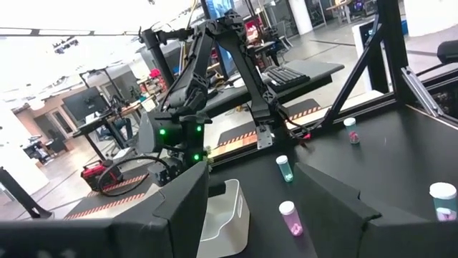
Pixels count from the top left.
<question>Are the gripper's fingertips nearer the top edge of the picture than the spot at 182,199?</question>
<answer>yes</answer>
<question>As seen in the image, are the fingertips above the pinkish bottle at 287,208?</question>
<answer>yes</answer>
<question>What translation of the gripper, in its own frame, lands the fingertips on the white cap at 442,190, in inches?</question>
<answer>right: 10.6 inches / down: 4.8 inches / forward: 6.4 inches</answer>
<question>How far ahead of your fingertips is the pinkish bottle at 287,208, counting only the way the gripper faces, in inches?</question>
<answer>9.3 inches</answer>
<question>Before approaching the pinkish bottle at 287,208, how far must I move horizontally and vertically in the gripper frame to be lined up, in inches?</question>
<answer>right: 3.4 inches / down: 8.2 inches</answer>
